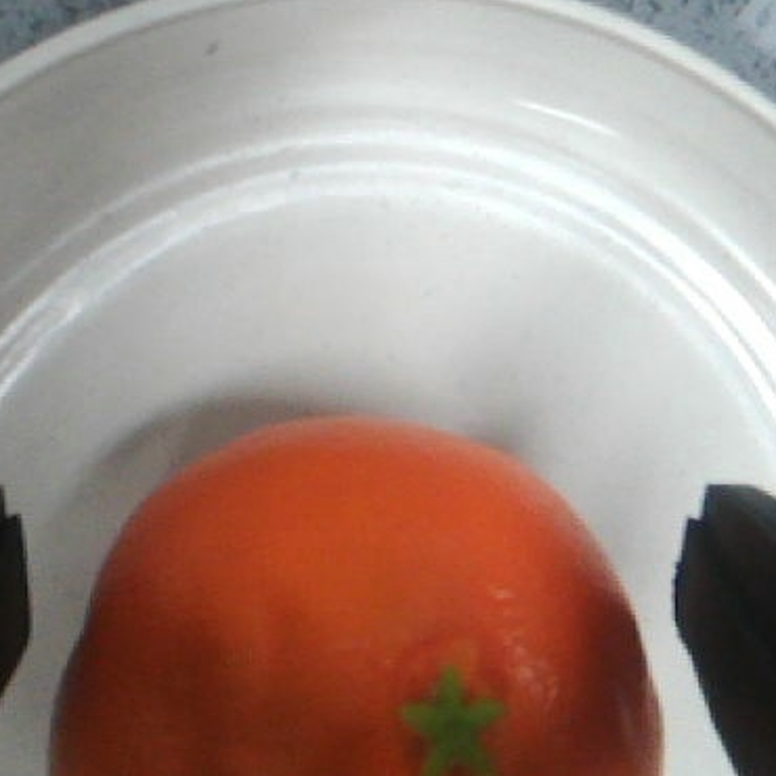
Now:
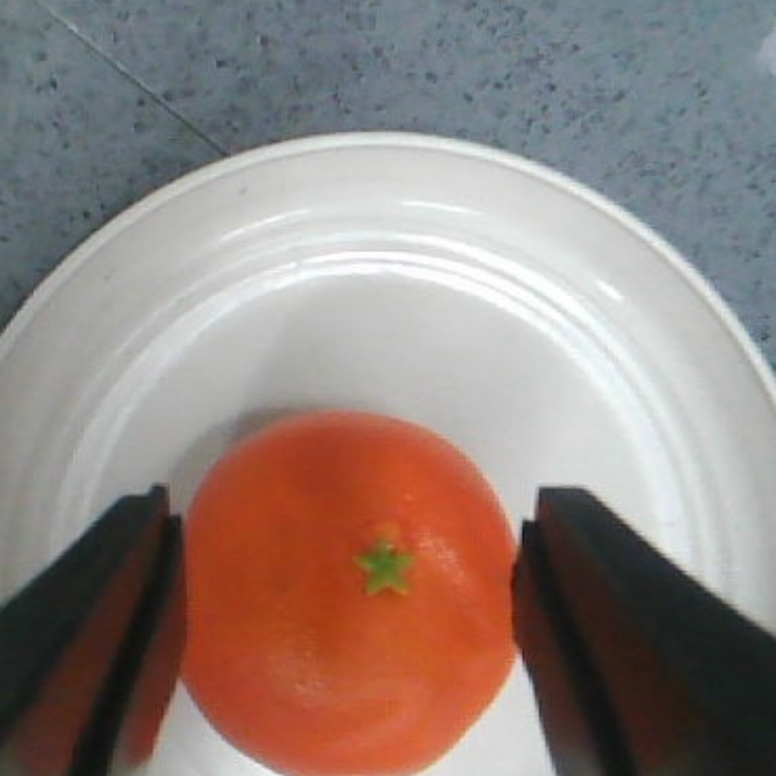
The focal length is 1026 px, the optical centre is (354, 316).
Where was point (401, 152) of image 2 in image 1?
[468, 5]
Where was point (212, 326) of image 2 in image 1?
[155, 263]
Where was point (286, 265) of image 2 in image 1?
[274, 175]
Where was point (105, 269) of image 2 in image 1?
out of view
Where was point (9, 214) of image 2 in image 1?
out of view
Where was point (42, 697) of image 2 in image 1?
on the gripper
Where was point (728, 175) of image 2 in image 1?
out of view
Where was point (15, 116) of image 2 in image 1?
out of view
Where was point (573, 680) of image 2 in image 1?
on the gripper
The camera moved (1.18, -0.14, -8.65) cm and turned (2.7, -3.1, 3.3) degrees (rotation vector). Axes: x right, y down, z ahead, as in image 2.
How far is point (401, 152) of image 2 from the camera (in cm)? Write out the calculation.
In image 1: (468, 5)
Lens distortion: small
With the camera's turn undone = (468, 5) rotated by (-2.7, 3.1, -3.3) degrees = (506, 48)
Shift in x = 506 − 401 = 105 px
Pixels from centre = 506 − 354 = 152 px
Depth = (focal length × move right − pixels from centre × move ahead) ÷ shift = (1026 × 1.18 − 152 × (-8.65)) ÷ 105 = (1210.68 − (-1314.8)) ÷ 105 = 2525.48 ÷ 105 = 24.1 cm
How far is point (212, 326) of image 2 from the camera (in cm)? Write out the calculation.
In image 1: (155, 263)
Lens distortion: small
With the camera's turn undone = (155, 263) rotated by (-2.7, 3.1, -3.3) degrees = (211, 321)
Shift in y = 321 − 326 = -5 px, too small to triangulate
Estimated depth ≈ 24.4 cm
